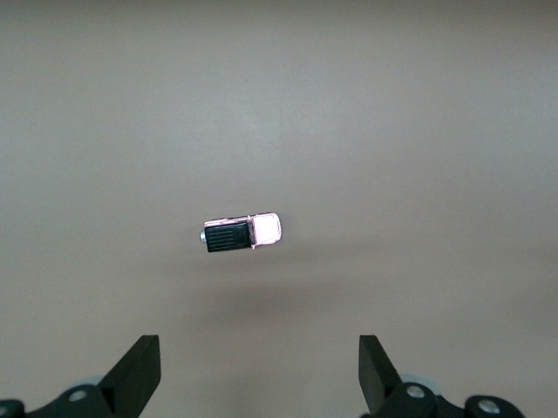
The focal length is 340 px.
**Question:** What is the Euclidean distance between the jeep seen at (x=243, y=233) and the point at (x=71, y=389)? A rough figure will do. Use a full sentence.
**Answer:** The vector from the jeep seen at (x=243, y=233) to the point at (x=71, y=389) has a length of 44 centimetres.

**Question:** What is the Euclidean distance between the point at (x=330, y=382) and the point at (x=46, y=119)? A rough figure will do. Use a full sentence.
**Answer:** The vector from the point at (x=330, y=382) to the point at (x=46, y=119) has a length of 68 centimetres.

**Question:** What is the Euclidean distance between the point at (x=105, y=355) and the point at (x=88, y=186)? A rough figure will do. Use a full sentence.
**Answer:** The vector from the point at (x=105, y=355) to the point at (x=88, y=186) has a length of 30 centimetres.

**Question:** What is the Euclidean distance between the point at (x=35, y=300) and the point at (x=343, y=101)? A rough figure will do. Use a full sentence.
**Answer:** The vector from the point at (x=35, y=300) to the point at (x=343, y=101) has a length of 64 centimetres.

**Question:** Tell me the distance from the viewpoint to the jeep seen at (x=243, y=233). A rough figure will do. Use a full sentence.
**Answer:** The camera sees the jeep seen at (x=243, y=233) at a depth of 54 centimetres.

